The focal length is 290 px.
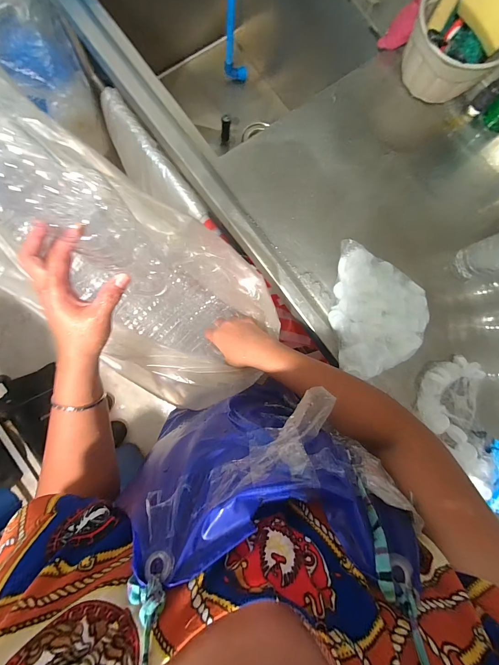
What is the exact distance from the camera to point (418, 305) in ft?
1.595

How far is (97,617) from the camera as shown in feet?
0.560

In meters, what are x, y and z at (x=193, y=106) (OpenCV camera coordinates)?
(-0.193, -0.778, 0.957)

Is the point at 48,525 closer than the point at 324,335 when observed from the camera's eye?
Yes

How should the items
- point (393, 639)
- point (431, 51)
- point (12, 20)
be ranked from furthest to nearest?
point (12, 20) → point (431, 51) → point (393, 639)

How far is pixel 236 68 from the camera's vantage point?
88.3 centimetres

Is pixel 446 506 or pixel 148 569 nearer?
pixel 148 569

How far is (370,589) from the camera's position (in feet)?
0.617

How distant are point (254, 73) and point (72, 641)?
1.246 metres

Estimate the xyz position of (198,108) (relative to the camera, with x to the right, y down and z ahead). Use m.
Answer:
(-0.177, -0.777, 0.963)

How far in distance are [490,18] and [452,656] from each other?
80.0 centimetres

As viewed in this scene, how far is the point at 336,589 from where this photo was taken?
19.0cm

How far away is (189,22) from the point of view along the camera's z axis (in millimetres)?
789

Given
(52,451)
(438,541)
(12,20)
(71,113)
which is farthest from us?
(71,113)

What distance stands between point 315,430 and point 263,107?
1113 mm

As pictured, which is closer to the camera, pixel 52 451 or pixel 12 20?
pixel 52 451

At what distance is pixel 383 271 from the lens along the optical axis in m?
0.488

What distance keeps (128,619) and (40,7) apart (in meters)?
1.139

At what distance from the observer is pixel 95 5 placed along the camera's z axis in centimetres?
51.2

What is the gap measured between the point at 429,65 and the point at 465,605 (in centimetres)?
73.2

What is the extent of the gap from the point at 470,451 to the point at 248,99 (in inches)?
45.58

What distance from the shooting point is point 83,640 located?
0.532 ft

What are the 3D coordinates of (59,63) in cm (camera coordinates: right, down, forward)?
(-50.7, -72.6, 74.1)
